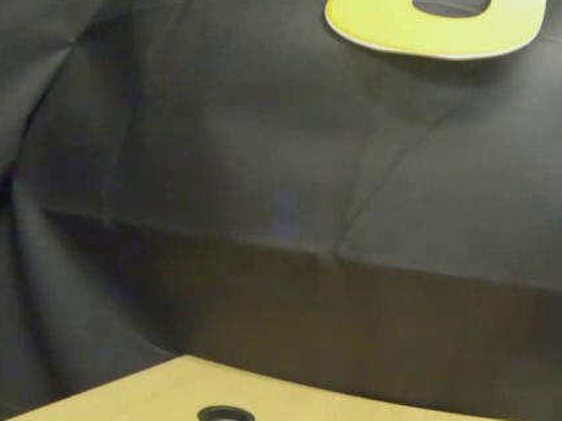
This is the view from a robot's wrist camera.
(1) Compared with point (328, 29), is point (146, 417) farther from the camera?
Solution: No.
(2) depth check: point (345, 232) beyond point (171, 400)?
Solution: Yes.
(3) Please estimate how far point (146, 417) lies from point (287, 115). Answer in cm. Round it. Reply in plain English.
Solution: The estimated distance from point (287, 115) to point (146, 417) is 42 centimeters.
(4) Could you estimate how far point (257, 146) is from the camera in cm? Round it. Reply in plain English.
Solution: Point (257, 146) appears at a camera distance of 54 centimeters.
(5) Depth of point (287, 115) from the viewer in cm? Round it. Reply in plain English.
Solution: Point (287, 115) is at a depth of 54 centimeters.
(6) Looking at this photo, what's the depth of point (283, 74) in cm? Round it. Reply in plain English.
Solution: From the viewpoint of this photo, point (283, 74) is 55 centimeters away.
